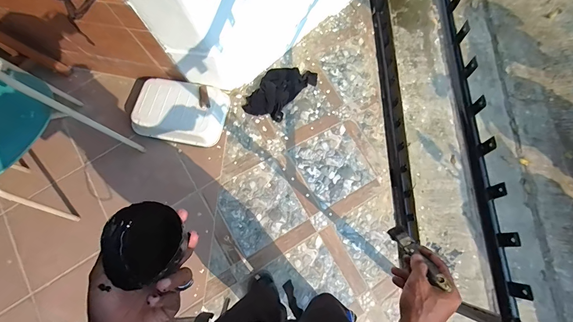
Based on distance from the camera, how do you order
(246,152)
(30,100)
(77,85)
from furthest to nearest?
1. (77,85)
2. (246,152)
3. (30,100)

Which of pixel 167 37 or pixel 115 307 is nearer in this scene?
pixel 115 307

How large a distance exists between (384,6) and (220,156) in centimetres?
119.4

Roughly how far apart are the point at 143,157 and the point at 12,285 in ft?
2.371

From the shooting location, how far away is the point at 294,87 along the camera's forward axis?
1.477m

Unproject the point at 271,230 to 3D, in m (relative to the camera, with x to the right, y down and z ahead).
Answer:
(-0.063, 0.295, 1.307)

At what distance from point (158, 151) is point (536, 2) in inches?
88.80

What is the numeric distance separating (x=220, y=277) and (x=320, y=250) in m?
0.427

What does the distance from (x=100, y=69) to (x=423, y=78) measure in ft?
5.275

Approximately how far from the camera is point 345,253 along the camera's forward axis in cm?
132.5

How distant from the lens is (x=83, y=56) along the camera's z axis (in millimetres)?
1365

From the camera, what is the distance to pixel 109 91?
1.471 meters

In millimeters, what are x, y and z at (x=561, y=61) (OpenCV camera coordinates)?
(1513, -546, 1682)

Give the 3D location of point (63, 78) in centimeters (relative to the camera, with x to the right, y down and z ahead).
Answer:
(-108.9, -40.2, 149.7)

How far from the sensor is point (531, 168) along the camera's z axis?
60.81 inches

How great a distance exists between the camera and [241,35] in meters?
1.201

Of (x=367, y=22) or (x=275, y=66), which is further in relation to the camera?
(x=367, y=22)

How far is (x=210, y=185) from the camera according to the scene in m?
1.326

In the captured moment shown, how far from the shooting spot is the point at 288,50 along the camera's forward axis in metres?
1.532

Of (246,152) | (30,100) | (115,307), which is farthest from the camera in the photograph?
(246,152)

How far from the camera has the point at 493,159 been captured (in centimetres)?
157.8

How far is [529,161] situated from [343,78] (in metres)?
1.028
